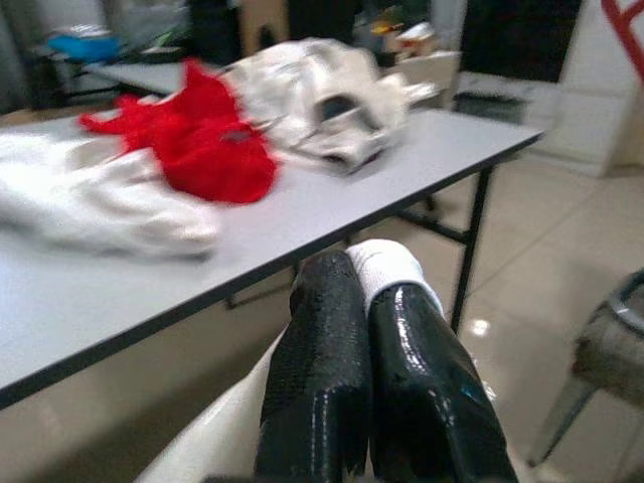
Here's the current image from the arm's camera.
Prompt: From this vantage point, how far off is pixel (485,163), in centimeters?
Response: 61.2 cm.

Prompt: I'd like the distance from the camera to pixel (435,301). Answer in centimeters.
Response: 7.5 cm.

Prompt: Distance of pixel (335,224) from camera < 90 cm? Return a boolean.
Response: True

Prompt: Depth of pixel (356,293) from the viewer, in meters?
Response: 0.075 m.

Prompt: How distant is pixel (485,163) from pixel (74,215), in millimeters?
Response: 535 mm.

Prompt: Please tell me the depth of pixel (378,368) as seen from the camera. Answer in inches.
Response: 2.5 in.

